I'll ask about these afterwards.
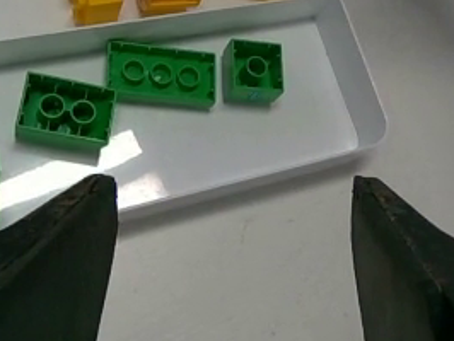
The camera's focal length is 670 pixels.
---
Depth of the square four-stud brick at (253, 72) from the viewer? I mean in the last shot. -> approx. 40.8 centimeters
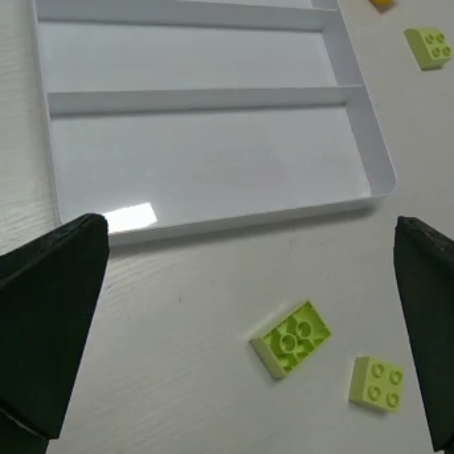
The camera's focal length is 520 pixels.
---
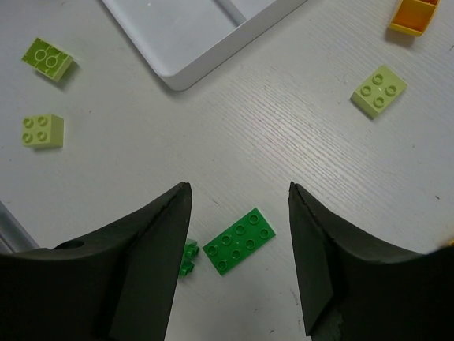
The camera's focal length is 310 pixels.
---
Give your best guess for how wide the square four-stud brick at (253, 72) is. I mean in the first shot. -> approx. 3.7 centimeters
